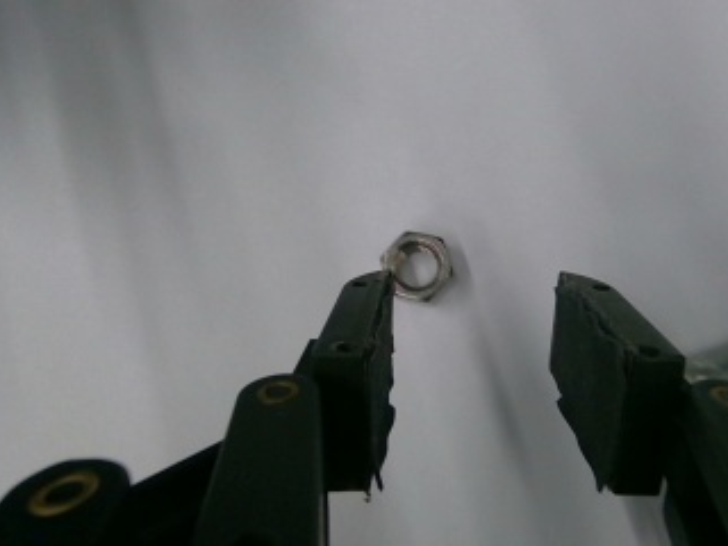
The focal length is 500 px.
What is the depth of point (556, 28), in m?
0.169
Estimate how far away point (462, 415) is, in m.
0.155
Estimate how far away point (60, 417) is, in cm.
17.2
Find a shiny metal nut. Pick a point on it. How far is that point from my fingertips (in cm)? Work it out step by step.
Where the fingertips would meet: at (463, 301), depth ≈ 11.2 cm
Shiny metal nut: at (412, 242), depth ≈ 15.4 cm
Ahead = object depth − fingertip depth = 15.4 − 11.2 = 4.2 cm
Right of the fingertips ≈ -1.2 cm
Down from the fingertips ≈ -1.6 cm
Total distance = √(ahead² + right² + down²) = √(4.2² + (-1.2)² + (-1.6)²) = 4.7 cm
